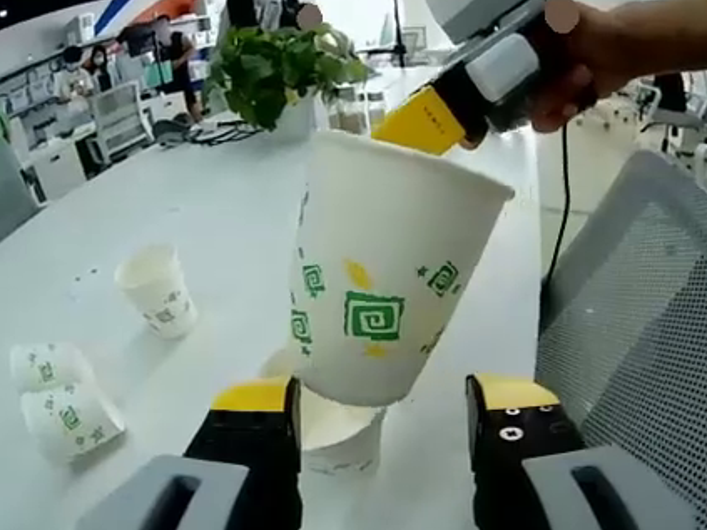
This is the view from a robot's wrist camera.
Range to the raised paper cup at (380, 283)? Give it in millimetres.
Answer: 98
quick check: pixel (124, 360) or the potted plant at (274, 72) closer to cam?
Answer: pixel (124, 360)
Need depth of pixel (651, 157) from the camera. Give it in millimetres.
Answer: 206
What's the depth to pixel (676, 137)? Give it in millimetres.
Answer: 1812
